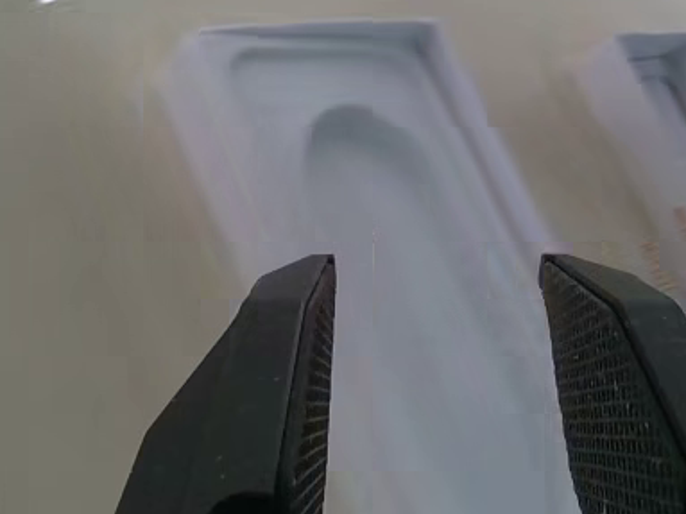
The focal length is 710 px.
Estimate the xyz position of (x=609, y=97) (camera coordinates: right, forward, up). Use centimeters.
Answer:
(12.0, 30.9, 7.2)

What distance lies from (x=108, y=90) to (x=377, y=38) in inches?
3.53

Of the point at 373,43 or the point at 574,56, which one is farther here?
the point at 574,56

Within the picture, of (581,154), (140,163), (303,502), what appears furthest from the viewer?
(581,154)

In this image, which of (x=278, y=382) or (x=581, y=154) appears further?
(x=581, y=154)

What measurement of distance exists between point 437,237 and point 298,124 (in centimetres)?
5.5

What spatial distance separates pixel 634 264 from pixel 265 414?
23.7cm

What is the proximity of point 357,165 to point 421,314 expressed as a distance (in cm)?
4.8

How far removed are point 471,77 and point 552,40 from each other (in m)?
0.073

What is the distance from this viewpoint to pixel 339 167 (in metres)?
0.205

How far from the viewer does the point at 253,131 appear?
0.185 m

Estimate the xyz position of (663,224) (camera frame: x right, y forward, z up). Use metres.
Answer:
(0.136, 0.292, 0.014)

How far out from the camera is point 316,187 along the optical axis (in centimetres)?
19.6

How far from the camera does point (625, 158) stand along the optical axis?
0.300 metres

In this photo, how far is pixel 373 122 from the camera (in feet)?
0.719

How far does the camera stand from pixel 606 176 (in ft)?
0.936

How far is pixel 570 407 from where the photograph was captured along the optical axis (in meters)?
0.090

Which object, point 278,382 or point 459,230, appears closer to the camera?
point 278,382

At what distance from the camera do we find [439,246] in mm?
215

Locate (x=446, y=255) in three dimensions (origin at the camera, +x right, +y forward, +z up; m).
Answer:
(0.032, 0.216, 0.001)

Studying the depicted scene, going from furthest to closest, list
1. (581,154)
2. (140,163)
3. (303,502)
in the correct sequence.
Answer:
1. (581,154)
2. (140,163)
3. (303,502)

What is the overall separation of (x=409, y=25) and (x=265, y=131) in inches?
2.77

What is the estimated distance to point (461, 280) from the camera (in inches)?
8.48
